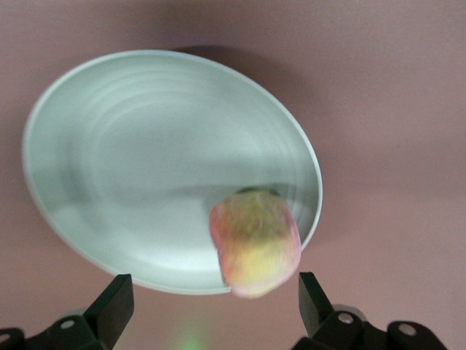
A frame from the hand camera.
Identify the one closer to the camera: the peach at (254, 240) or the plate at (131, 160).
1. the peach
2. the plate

1

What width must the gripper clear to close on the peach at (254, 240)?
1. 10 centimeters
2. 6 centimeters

2

